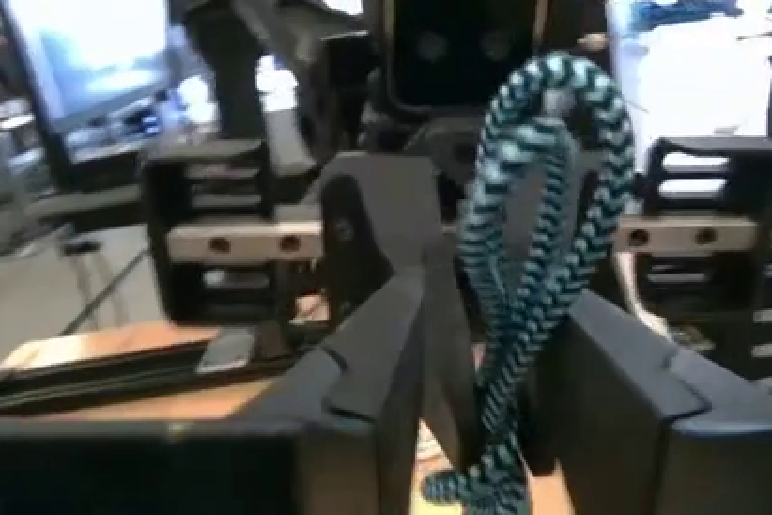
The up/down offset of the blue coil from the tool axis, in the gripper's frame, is 3.3 centimetres up.
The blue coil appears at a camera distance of 8.1 centimetres.
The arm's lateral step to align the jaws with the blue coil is 0.5 centimetres right.
